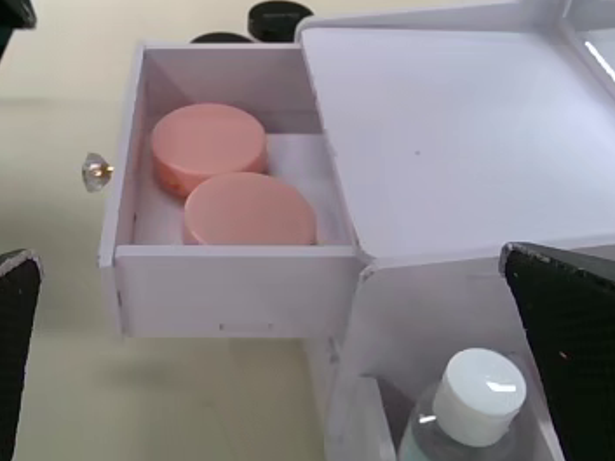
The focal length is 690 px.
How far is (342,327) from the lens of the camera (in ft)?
0.87

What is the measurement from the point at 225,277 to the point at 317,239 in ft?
0.21

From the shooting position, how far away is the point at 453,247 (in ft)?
0.77

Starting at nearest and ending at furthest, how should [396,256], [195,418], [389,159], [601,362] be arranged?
[601,362] < [396,256] < [389,159] < [195,418]

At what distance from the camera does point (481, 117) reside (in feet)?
0.96

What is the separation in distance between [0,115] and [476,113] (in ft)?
1.08

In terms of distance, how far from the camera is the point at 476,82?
0.31 metres

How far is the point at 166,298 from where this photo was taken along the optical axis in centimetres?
24.4

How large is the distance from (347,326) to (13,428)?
0.18m

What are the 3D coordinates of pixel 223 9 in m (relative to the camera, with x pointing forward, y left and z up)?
(0.587, 0.072, 0.193)

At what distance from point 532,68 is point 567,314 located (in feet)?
0.85

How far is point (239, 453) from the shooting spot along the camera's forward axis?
30.3 cm

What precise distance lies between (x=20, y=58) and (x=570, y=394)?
513 mm

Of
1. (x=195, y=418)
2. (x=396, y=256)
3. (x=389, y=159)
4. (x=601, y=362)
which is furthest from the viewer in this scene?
(x=195, y=418)

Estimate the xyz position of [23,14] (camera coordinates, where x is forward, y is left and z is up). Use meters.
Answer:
(0.300, 0.131, 0.101)

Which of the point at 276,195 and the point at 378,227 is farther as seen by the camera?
the point at 276,195

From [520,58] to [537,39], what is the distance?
0.02 metres

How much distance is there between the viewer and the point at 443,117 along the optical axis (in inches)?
11.48

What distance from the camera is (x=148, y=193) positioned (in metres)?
0.30

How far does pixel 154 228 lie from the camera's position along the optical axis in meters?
0.29

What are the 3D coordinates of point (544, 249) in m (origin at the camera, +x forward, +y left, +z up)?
(0.095, -0.031, -0.002)

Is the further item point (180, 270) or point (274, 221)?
point (274, 221)

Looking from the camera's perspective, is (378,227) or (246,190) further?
(246,190)
